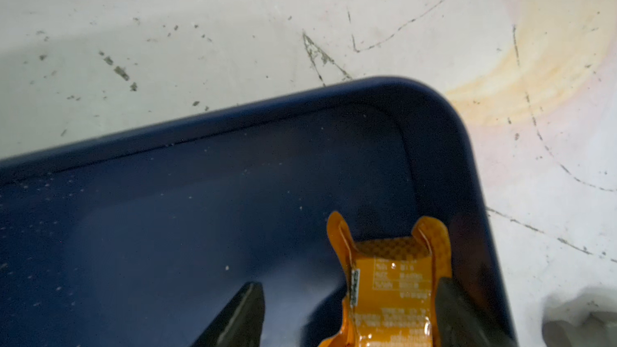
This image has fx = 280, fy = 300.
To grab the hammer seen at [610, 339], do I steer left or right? Right, I think.
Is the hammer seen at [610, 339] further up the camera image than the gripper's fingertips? No.
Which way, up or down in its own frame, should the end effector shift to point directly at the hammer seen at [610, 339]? It's down in the gripper's frame.
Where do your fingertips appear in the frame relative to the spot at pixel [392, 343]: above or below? The fingertips appear above the spot at pixel [392, 343] in the frame.
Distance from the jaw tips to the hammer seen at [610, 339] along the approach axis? 13 mm more.
